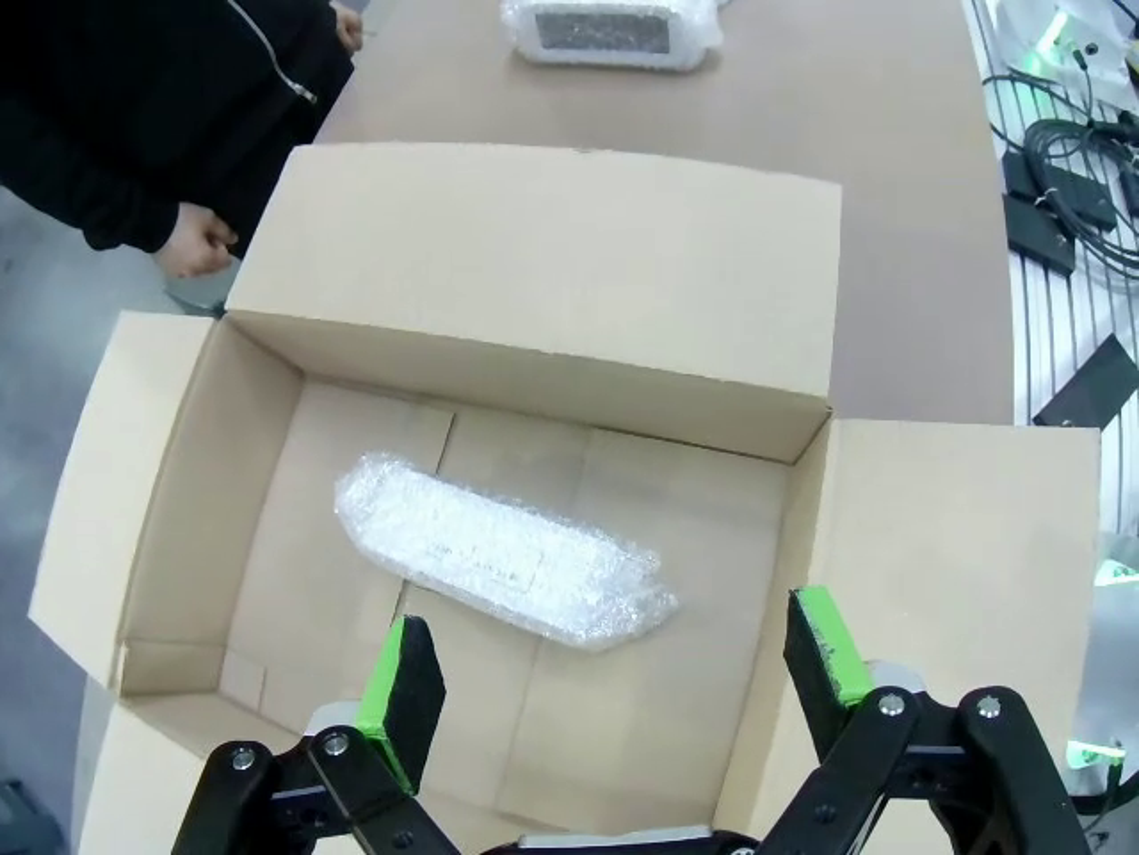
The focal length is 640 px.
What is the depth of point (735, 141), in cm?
44.9
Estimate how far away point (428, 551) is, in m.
0.314
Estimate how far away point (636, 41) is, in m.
0.452
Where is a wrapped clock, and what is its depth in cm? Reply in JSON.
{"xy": [508, 554], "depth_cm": 30.6}
